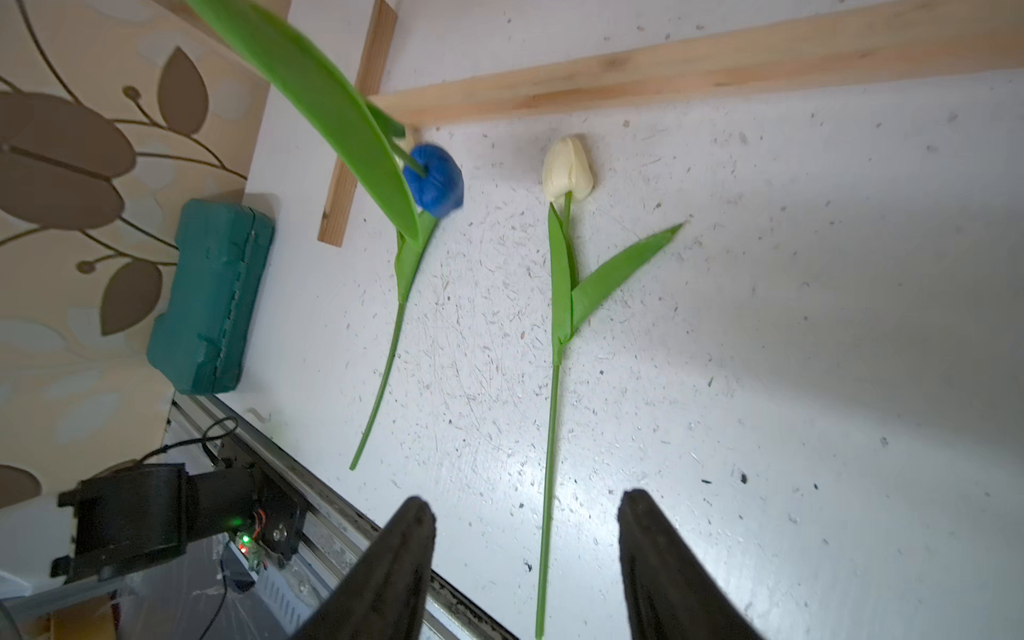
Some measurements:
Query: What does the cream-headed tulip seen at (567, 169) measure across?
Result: 33 millimeters
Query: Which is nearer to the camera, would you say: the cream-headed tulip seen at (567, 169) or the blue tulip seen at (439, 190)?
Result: The blue tulip
